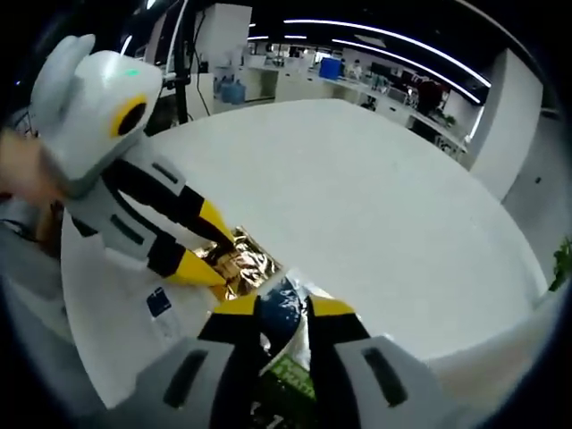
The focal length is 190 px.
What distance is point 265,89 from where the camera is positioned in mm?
2936

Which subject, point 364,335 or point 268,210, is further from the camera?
point 268,210

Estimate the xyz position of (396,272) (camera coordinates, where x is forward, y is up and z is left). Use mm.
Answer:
(172, -65, -123)

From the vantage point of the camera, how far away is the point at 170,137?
13.05 inches

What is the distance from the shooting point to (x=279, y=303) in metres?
0.14

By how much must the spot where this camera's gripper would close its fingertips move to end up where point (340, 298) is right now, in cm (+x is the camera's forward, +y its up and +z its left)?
(2.2, -2.0, -3.9)

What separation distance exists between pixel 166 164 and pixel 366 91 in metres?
2.59

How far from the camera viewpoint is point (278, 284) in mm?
153

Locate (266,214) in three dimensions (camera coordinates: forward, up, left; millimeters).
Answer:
(210, -1, 20)

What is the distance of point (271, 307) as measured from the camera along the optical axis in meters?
0.14

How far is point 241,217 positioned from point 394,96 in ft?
11.37

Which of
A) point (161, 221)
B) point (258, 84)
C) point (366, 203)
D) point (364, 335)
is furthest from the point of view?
point (258, 84)

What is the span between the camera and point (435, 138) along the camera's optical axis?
203.5 cm

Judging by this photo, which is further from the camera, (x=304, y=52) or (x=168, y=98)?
(x=304, y=52)

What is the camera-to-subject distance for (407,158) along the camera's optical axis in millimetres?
404

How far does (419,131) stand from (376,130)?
2.67 m

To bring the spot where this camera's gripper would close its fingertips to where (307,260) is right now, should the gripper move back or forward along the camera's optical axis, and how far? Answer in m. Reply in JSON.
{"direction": "forward", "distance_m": 0.046}

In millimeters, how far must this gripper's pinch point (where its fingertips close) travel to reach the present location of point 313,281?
35

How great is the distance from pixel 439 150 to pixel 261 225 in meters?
0.89

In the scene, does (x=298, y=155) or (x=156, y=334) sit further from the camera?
(x=298, y=155)

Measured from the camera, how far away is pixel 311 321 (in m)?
0.08

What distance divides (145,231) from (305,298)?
0.433ft

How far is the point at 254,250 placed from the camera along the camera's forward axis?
0.17 metres

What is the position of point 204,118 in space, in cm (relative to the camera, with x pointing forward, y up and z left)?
(41.4, 24.8, 21.0)

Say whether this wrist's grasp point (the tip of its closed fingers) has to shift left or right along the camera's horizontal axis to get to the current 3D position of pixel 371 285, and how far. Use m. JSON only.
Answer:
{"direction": "right", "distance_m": 0.074}

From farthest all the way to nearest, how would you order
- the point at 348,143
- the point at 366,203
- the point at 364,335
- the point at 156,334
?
the point at 348,143 → the point at 366,203 → the point at 156,334 → the point at 364,335

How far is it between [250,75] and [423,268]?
3.62 metres
